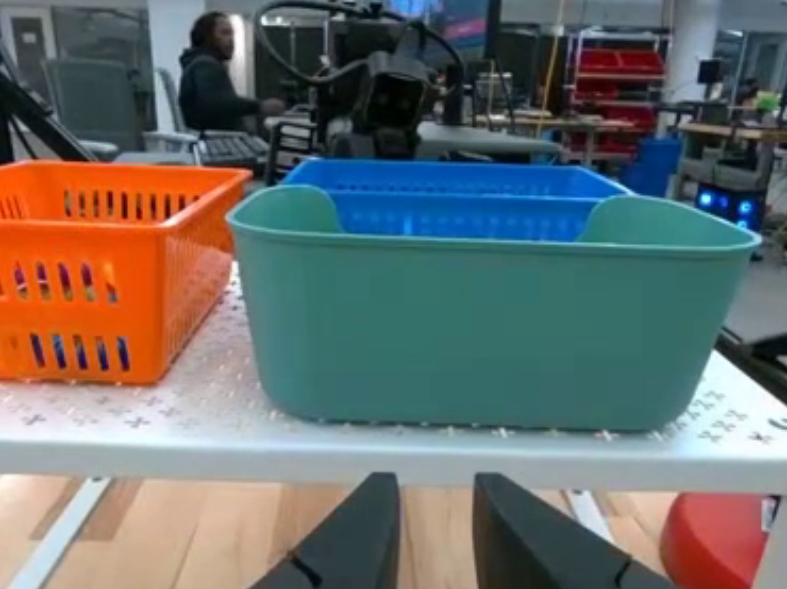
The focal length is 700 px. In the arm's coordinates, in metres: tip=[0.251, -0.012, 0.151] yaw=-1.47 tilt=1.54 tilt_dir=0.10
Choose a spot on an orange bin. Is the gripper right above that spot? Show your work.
Orange bin: at (37, 271)
Where the gripper would land: below the image
Gap right in the image ≈ -0.114 m
Gap up in the image ≈ 0.116 m
Image right, in the arm's axes = (cos(yaw), sin(yaw)) = (cos(-1.47), sin(-1.47)) = (0.101, -0.995)
Image up, in the arm's axes = (-sin(yaw), cos(yaw)) = (0.995, 0.101)
Move = gap right × image right + gap up × image up = -0.114 × (0.101, -0.995) + 0.116 × (0.995, 0.101) = (0.104, 0.125) m
Goal = tip + move = (0.251, -0.012) + (0.104, 0.125) = (0.355, 0.113) m
Distance to move = √(0.104² + 0.125²) = 0.163 m
Lined up (within 0.02 m)? 0.163 ≥ 0.02, so no
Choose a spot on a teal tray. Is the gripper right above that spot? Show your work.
Teal tray: at (486, 332)
Where the gripper would land: below the image
Gap right in the image ≈ 0.022 m
Gap up in the image ≈ 0.091 m
Image right, in the arm's axes = (cos(yaw), sin(yaw)) = (cos(-1.47), sin(-1.47)) = (0.101, -0.995)
Image up, in the arm's axes = (-sin(yaw), cos(yaw)) = (0.995, 0.101)
Move = gap right × image right + gap up × image up = 0.022 × (0.101, -0.995) + 0.091 × (0.995, 0.101) = (0.093, -0.013) m
Goal = tip + move = (0.251, -0.012) + (0.093, -0.013) = (0.344, -0.025) m
Distance to move = √(0.093² + (-0.013)²) = 0.094 m
Lined up (within 0.02 m)? 0.094 ≥ 0.02, so no
